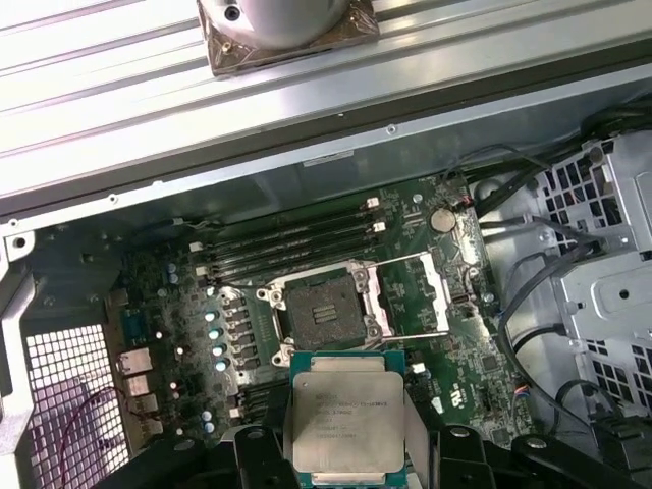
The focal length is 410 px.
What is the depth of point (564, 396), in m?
0.312
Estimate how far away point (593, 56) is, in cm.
19.2
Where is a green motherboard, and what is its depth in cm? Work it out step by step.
Position in the image: (381, 269)
Edges: (149, 377), (498, 304)
Size in pixels = √((498 − 149)² + (377 − 304)²) = 357 px
Actual size ≈ 28.6 cm
Distance = focal length × actual size / size in pixels = 410 × 28.6 / 357 = 32.8 cm
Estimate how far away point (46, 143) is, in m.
0.373
